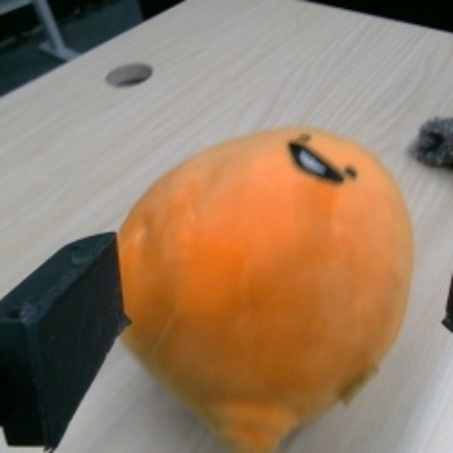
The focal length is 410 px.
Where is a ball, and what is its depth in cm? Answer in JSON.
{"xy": [265, 284], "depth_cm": 13.7}
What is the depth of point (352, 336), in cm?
14.7
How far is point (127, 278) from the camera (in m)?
0.154
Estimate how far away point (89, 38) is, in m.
2.078
